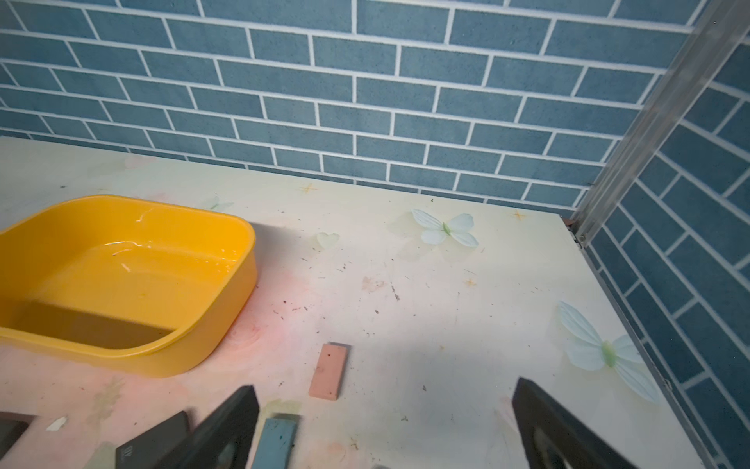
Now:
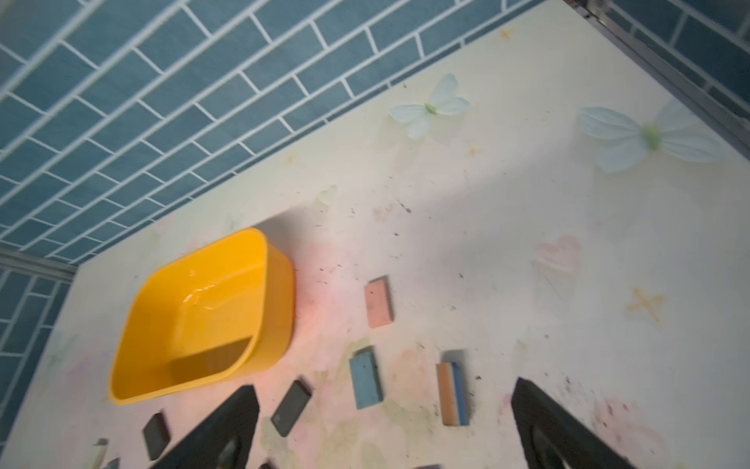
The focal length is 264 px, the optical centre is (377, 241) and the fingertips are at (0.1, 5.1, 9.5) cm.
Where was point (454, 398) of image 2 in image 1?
out of view
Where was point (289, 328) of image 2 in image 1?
[214, 343]
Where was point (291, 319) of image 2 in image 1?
[222, 335]
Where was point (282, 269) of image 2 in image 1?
[247, 278]
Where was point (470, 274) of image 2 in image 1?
[434, 393]
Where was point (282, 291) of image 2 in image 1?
[234, 301]
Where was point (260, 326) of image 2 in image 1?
[191, 325]
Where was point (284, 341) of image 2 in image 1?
[200, 356]
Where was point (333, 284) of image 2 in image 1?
[290, 324]
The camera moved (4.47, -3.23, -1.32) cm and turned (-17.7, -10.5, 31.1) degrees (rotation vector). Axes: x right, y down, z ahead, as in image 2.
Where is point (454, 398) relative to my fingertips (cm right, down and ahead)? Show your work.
In image 1: out of view, so can't triangulate
Estimated depth ≈ 21.8 cm
Right of the camera ≈ 6.4 cm
Down from the camera ≈ 12.0 cm
Offset = (right, down, depth) - fingertips = (6.4, 12.0, 21.8) - (0.1, 5.1, 9.5) = (6.3, 6.9, 12.3) cm
Would the fingertips close on that exact spot? no
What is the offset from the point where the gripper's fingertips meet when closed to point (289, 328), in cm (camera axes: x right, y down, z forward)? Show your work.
In image 1: (214, 343)
Lens distortion: small, but non-square pixels can throw off triangulation
Estimated depth ≈ 31.3 cm
Right of the camera ≈ -10.5 cm
Down from the camera ≈ 9.6 cm
Offset = (right, down, depth) - fingertips = (-10.5, 9.6, 31.3) - (0.1, 5.1, 9.5) = (-10.6, 4.5, 21.8) cm
Would the fingertips close on that exact spot? no
